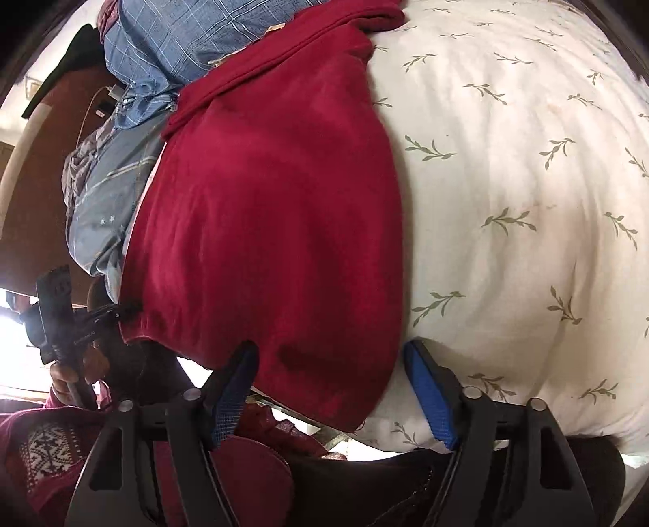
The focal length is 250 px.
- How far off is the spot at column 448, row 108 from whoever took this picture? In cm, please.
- 10.3 cm.
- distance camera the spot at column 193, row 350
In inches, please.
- 6.4 in.
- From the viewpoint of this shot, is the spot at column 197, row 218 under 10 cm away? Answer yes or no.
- No.
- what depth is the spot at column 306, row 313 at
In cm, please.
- 12.5 cm.
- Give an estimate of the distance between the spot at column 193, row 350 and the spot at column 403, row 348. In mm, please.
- 149 mm.
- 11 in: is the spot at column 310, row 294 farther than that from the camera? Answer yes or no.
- No.
